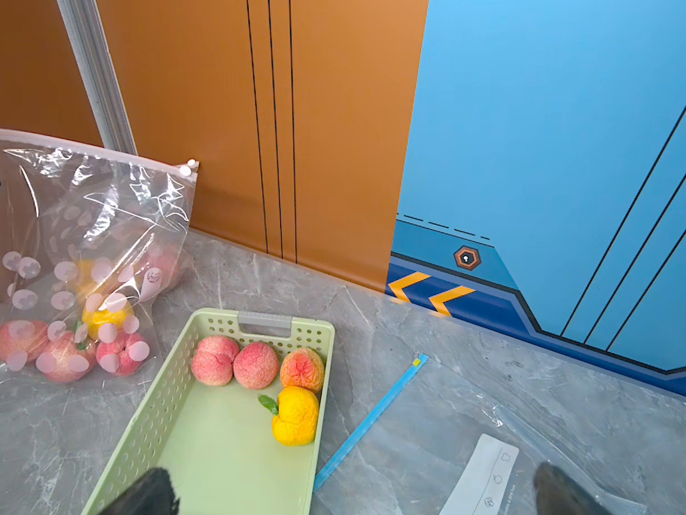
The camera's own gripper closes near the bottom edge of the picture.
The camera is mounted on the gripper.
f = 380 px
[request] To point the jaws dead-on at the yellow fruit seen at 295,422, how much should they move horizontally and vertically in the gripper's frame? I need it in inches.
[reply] left: 2.9; down: 10.9
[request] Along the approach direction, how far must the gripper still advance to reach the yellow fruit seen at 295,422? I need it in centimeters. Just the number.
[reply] 27.9
